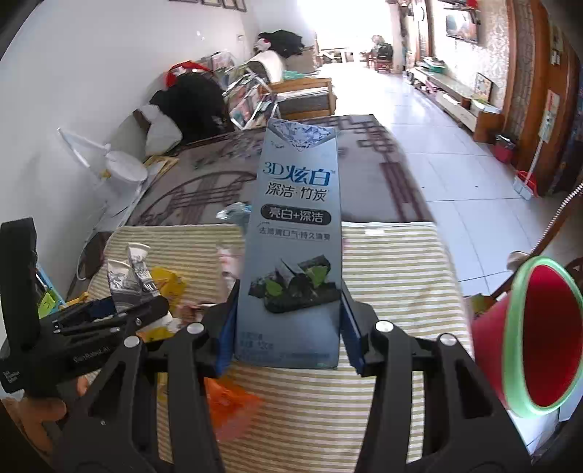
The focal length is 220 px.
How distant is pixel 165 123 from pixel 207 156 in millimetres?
300

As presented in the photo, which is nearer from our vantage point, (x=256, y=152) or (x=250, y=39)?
(x=256, y=152)

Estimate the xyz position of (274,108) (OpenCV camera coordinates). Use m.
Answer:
(-0.128, -0.976, 1.633)

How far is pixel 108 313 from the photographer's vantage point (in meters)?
0.159

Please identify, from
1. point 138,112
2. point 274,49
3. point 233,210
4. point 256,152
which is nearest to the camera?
point 233,210

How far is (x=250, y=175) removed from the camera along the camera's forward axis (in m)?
0.495

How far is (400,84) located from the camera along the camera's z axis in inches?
115.12

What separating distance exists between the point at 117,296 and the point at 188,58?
1.469 m

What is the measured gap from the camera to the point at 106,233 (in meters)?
0.493

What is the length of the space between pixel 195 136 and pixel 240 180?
475mm

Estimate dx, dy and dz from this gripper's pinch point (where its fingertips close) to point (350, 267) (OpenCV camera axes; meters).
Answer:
(0.082, 0.018, 0.171)

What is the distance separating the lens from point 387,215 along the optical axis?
0.345 m

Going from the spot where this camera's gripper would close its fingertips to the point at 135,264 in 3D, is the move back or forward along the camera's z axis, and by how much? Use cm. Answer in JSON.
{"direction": "forward", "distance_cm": 2.9}

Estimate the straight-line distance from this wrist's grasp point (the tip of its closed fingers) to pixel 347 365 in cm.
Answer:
16.4

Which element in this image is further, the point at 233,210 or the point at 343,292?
the point at 233,210

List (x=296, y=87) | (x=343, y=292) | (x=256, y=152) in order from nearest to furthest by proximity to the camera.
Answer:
(x=343, y=292)
(x=256, y=152)
(x=296, y=87)

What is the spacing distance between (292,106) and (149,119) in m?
1.439

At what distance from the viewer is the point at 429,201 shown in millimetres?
1272

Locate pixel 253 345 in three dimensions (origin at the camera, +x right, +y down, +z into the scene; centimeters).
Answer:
(-1.6, 5.1, 8.9)

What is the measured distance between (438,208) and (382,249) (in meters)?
1.235

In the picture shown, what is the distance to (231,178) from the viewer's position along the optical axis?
504 millimetres

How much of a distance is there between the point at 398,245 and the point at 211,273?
291mm

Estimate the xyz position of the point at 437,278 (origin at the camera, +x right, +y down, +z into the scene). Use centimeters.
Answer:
(20.3, 6.9, 25.6)

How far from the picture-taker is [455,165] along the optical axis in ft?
4.728

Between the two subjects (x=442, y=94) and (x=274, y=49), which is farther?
(x=274, y=49)

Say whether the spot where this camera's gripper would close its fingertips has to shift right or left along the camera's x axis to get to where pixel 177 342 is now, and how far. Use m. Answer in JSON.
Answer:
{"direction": "left", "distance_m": 0.041}

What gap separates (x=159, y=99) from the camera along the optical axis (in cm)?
69.1
